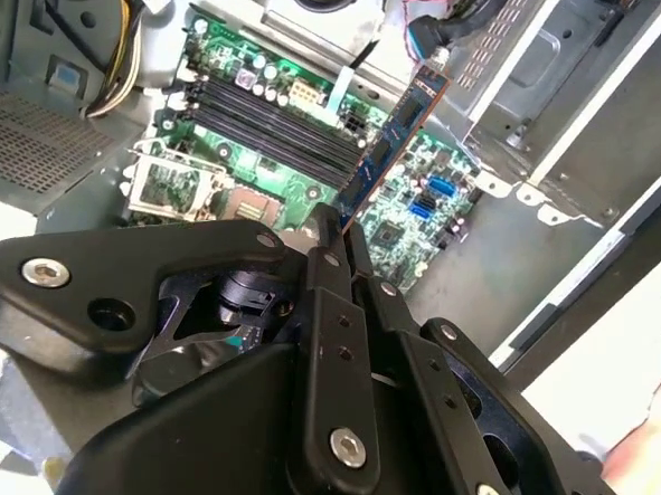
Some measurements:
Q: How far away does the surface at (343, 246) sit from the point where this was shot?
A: I'd estimate 13.7 cm.
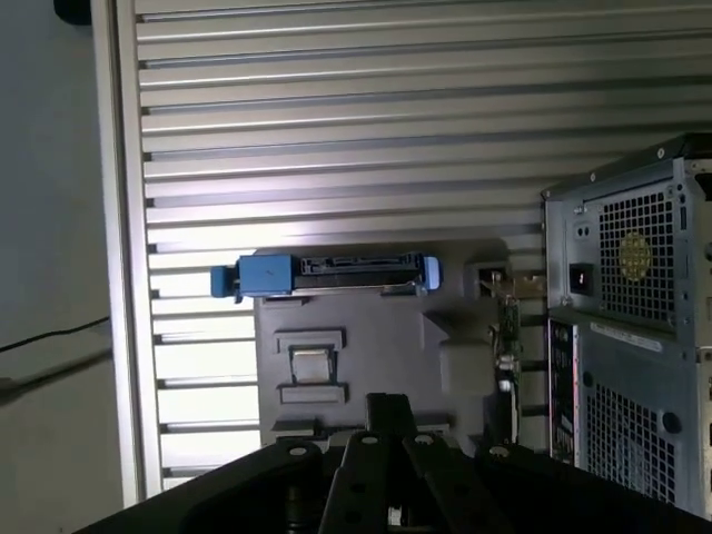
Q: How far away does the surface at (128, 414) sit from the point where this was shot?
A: I'd estimate 38.0 cm.
